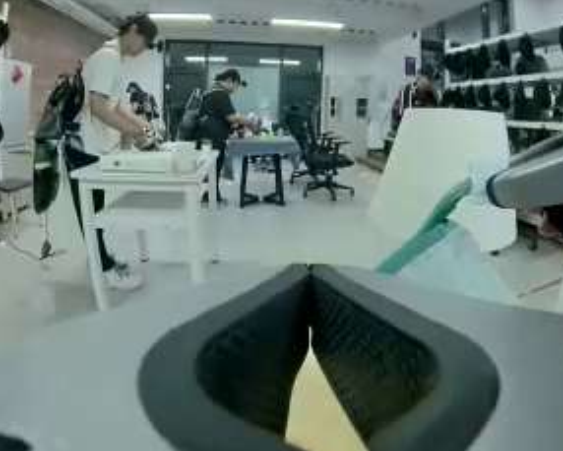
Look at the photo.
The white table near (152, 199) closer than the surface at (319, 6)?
yes
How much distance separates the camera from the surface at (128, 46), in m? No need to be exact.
roughly 1.43 metres
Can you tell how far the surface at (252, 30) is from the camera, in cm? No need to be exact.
roughly 415 centimetres
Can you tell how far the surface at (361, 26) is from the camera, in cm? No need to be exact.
roughly 397 centimetres
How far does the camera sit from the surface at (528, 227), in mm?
roughly 2389 millimetres
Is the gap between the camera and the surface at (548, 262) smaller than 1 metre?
no
